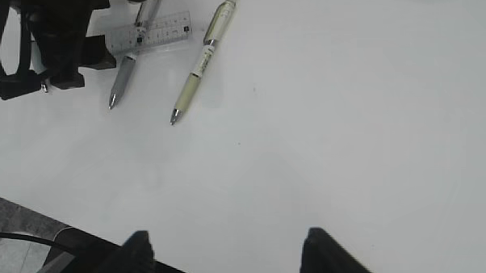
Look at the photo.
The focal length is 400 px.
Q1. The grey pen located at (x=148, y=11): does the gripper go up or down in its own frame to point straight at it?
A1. up

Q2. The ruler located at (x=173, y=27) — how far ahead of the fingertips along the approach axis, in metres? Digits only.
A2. 0.328

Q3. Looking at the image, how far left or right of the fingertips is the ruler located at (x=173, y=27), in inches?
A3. left by 1.9

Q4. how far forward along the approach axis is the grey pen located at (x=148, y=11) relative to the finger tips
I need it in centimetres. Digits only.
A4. 33.2

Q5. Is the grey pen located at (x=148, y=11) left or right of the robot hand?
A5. left

